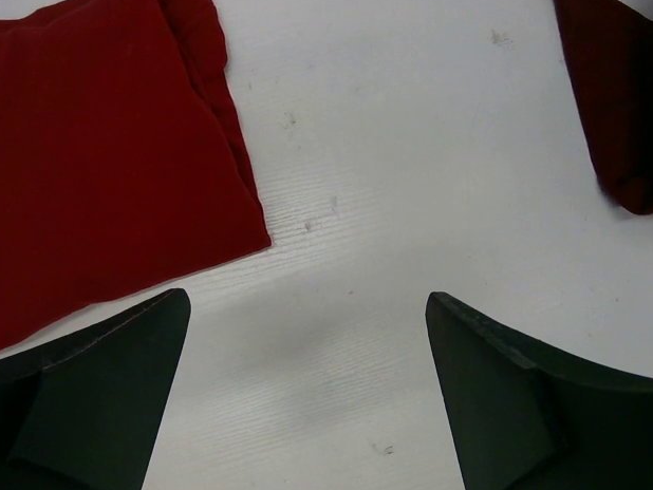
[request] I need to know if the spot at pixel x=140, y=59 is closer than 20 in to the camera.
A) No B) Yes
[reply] B
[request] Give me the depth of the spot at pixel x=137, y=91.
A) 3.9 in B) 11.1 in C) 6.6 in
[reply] B
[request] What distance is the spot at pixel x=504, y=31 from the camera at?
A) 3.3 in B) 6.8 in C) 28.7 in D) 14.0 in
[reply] D
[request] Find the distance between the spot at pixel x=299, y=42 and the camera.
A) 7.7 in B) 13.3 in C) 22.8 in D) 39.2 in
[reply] B
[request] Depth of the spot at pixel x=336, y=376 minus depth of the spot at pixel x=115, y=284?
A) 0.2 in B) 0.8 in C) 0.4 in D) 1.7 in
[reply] D
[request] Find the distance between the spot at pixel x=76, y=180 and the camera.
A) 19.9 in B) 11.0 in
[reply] B
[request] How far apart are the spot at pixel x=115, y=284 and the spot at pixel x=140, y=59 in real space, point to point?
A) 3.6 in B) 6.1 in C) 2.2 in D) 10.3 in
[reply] B
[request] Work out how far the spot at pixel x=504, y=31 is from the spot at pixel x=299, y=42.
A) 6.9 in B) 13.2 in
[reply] A
